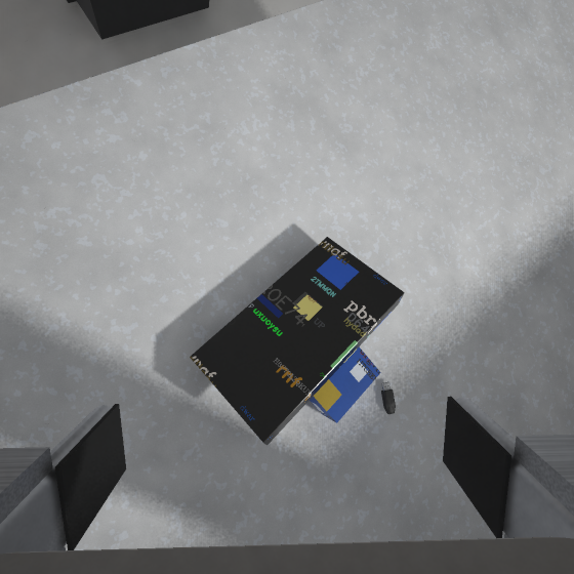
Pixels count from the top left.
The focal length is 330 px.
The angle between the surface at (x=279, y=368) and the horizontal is 28°.
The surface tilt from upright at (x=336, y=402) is 90°.
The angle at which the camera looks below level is 72°.
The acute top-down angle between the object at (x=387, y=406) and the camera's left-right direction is 82°.
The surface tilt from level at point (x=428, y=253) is 0°.
